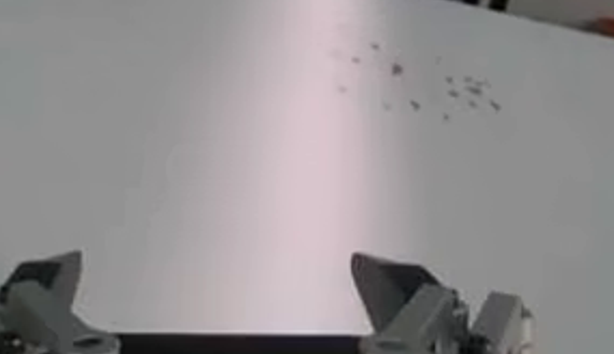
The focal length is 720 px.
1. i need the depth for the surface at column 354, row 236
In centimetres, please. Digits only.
36.5
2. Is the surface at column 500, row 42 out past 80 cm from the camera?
No.
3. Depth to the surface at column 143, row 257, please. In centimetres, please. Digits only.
31.4
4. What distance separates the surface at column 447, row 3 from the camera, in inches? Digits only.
24.8
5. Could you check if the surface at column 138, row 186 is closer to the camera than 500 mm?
Yes.
